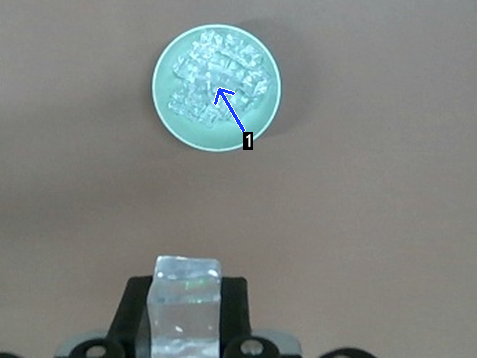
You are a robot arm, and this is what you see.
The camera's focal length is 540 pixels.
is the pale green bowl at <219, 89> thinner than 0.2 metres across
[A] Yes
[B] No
A

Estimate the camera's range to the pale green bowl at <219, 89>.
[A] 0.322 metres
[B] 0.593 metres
B

